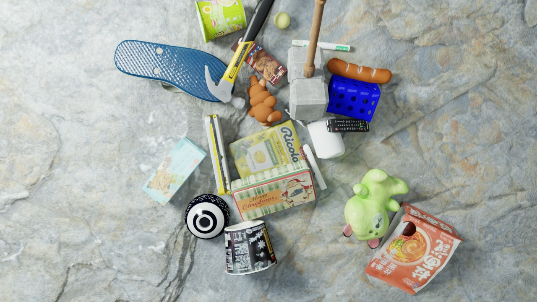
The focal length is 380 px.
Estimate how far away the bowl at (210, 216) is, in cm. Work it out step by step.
Edge pixels: (207, 193), (207, 239)
Real size ≈ 11.8 cm
Size in the image = 239 - 193 = 46 px
Distance from the camera = focal length · real size / size in the image = 380 · 11.8 / 46 = 97.5 cm
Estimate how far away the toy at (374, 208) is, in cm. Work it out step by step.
Edge pixels: (382, 169), (347, 236)
Real size ≈ 19.5 cm
Size in the image = √((382 - 347)² + (236 - 169)²) = 76 px
Distance from the camera = focal length · real size / size in the image = 380 · 19.5 / 76 = 97.5 cm
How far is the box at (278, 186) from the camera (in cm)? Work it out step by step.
Edge pixels: (233, 200), (312, 176)
Real size ≈ 20.9 cm
Size in the image = √((312 - 233)² + (200 - 176)²) = 83 px
Distance from the camera = focal length · real size / size in the image = 380 · 20.9 / 83 = 95.7 cm
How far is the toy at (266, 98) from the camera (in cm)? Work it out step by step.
Edge pixels: (250, 76), (276, 121)
Real size ≈ 13.2 cm
Size in the image = √((276 - 250)² + (121 - 76)²) = 52 px
Distance from the camera = focal length · real size / size in the image = 380 · 13.2 / 52 = 96.5 cm
